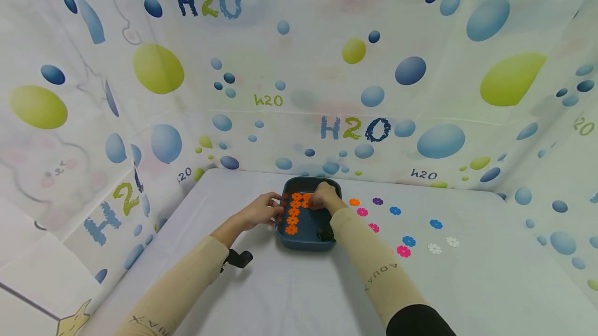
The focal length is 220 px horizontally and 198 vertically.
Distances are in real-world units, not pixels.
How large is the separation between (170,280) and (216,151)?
19.28 inches

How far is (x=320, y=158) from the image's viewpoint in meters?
0.741

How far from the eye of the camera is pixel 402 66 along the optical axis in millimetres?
525

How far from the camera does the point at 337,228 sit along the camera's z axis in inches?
18.31

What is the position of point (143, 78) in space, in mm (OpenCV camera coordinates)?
(-394, -241, 545)

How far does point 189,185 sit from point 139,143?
246mm

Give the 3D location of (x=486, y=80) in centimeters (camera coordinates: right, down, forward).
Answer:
(42.5, -22.6, 52.6)

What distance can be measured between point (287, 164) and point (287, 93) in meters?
0.268

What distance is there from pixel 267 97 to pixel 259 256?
1.479 feet

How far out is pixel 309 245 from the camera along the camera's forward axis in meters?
0.543

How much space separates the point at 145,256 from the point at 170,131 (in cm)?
36.5

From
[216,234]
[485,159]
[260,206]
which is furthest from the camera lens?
[485,159]

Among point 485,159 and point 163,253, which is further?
point 485,159

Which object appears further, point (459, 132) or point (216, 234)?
point (459, 132)

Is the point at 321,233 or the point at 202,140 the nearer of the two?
the point at 321,233

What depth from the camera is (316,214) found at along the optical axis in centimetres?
66.1

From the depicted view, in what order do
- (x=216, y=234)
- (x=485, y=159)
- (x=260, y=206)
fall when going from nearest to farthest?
(x=216, y=234) < (x=260, y=206) < (x=485, y=159)

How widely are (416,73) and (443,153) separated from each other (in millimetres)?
292

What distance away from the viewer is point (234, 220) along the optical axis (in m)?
0.444

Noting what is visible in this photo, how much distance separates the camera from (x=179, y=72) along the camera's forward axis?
0.594 metres

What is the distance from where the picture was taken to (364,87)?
0.566 meters

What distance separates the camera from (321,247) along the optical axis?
551 millimetres

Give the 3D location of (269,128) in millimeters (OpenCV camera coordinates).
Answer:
(-108, -130, 673)
